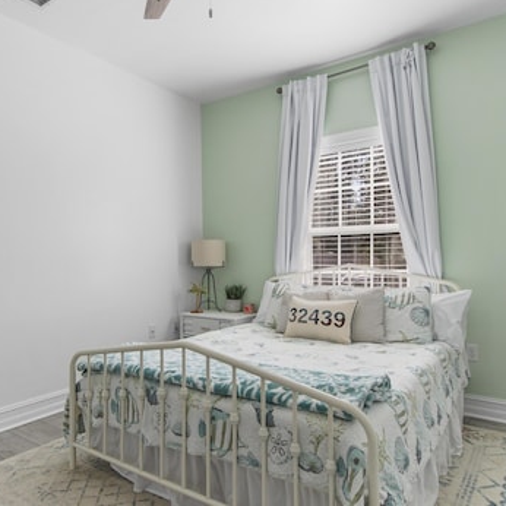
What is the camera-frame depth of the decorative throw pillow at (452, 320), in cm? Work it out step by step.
Edges: (467, 289), (460, 351)
Actual size across the view ≈ 38.5 cm
Apparent size = √((467 - 460)² + (351 - 289)²) = 62 px
Focal length ≈ 460 px
Distance from the camera = focal length × actual size / apparent size = 460 × 38.5 / 62 = 285.6 cm
